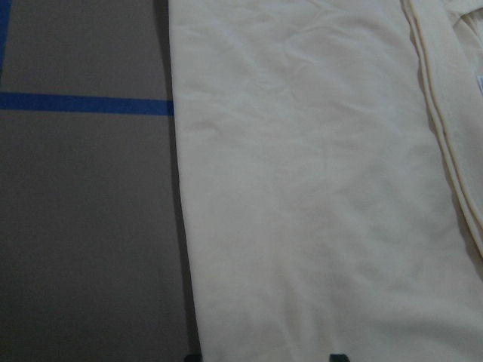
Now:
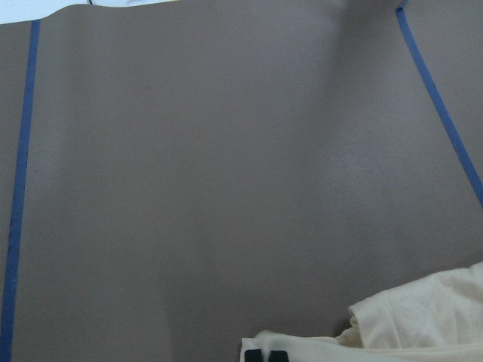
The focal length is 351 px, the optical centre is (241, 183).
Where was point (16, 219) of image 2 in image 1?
out of view
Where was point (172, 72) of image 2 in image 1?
out of view
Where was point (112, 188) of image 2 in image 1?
out of view
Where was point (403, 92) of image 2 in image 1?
out of view
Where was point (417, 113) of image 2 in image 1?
out of view
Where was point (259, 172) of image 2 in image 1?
out of view
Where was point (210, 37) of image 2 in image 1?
out of view
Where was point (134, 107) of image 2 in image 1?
out of view
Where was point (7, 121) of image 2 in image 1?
out of view
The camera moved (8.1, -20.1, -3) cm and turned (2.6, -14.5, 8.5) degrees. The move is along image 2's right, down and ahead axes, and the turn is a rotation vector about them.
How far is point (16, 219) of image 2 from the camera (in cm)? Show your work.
In image 1: out of view, so can't triangulate
Depth by eye ≈ 30.1 cm
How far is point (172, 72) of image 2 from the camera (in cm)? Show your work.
In image 1: out of view, so can't triangulate
Depth by eye ≈ 36.1 cm
